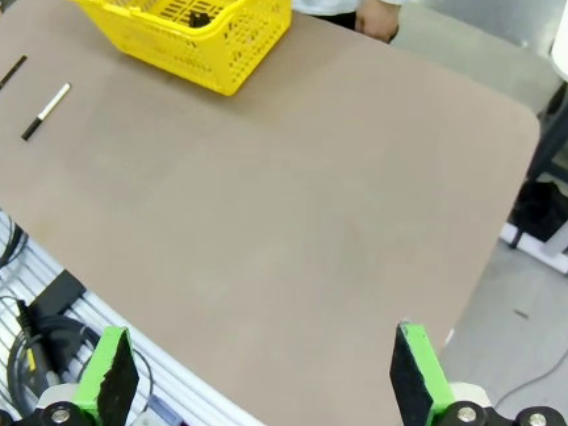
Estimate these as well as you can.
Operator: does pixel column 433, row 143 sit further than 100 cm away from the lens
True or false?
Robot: false
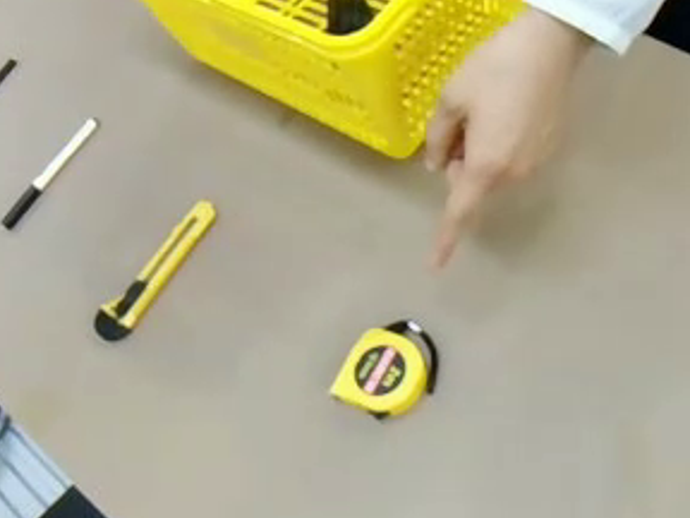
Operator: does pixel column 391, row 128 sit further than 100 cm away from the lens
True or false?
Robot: false
